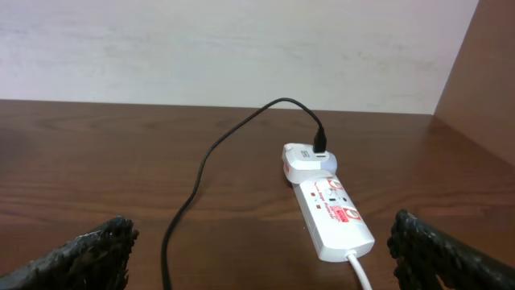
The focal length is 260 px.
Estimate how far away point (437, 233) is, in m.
0.073
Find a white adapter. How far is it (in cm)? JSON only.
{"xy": [342, 238], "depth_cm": 27.6}
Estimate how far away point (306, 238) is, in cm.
30.3
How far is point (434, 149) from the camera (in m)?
0.522
